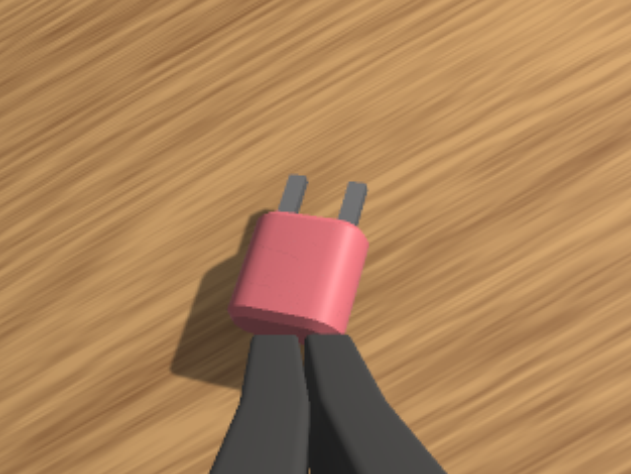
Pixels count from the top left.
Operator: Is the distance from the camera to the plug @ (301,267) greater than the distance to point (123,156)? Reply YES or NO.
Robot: NO
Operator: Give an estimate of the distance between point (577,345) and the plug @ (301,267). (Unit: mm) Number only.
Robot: 88
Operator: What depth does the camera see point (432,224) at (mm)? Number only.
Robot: 283
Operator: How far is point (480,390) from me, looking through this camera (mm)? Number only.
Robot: 252
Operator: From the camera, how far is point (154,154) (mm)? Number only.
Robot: 323
